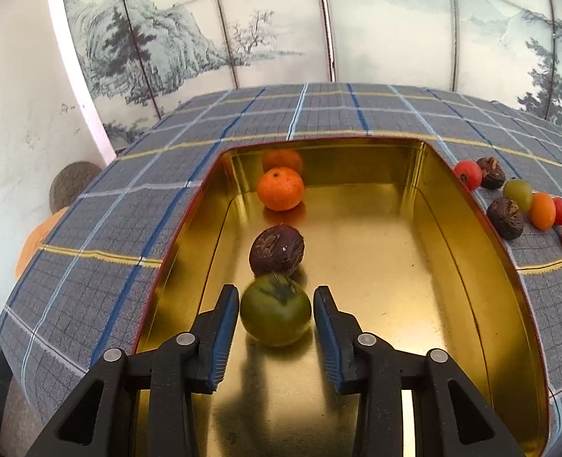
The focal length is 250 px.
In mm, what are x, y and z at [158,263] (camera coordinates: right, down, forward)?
(-100, 29, 184)

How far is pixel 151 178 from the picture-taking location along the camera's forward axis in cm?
29.1

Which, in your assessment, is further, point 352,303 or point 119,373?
point 352,303

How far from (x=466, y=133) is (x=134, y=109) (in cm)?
154.0

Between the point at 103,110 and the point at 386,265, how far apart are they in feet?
5.698

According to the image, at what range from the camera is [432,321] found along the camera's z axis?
12.1 centimetres

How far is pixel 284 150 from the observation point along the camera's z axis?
196mm

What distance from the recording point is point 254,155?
7.81 inches

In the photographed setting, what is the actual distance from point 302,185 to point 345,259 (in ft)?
0.230

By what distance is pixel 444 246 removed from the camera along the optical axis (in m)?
0.152

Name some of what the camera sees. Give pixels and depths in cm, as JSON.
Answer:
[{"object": "gold tin", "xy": [455, 276], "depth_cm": 13.5}, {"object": "green tomato", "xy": [276, 311], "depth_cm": 10.6}, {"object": "dark wrinkled fruit", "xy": [276, 250], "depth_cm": 14.4}, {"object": "orange mandarin", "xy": [280, 188], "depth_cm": 18.8}, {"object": "painted folding screen", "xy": [313, 26], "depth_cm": 67.1}]

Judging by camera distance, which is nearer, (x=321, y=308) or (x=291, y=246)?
(x=321, y=308)

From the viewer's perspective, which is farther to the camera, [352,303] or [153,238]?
[153,238]

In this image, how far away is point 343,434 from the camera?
0.088 m

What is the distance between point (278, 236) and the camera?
0.490ft

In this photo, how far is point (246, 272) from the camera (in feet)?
0.550

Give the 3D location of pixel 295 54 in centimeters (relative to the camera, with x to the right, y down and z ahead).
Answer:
(6.1, -67.4, 79.4)

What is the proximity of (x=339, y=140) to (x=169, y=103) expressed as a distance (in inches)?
50.67
